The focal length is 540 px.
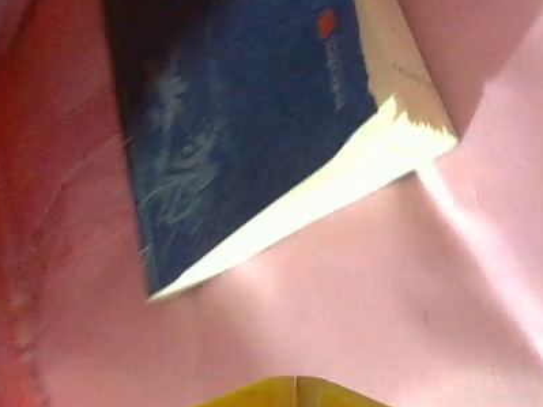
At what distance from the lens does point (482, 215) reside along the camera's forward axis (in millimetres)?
134

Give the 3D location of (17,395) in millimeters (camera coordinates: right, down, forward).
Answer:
(-114, 86, 241)

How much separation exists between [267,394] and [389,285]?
7.5cm

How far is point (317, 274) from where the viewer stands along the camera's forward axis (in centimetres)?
16.4

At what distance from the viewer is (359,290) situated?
15.5 centimetres

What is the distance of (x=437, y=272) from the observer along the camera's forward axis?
0.141 m

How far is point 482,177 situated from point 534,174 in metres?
0.013

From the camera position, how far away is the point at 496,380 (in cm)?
12.9

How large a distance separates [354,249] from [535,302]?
0.052 metres

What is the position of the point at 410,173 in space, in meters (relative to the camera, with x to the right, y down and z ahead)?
(0.039, -0.008, 0.148)

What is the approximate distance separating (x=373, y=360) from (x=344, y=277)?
0.082 feet

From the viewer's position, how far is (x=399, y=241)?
0.149m

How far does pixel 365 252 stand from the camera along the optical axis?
155 millimetres

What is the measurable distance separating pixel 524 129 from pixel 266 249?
87 millimetres

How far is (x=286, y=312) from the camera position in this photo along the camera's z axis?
6.65 inches

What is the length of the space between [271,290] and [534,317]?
0.261ft

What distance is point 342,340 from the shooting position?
0.156 meters

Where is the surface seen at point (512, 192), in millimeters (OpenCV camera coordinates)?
(59, -3, 128)
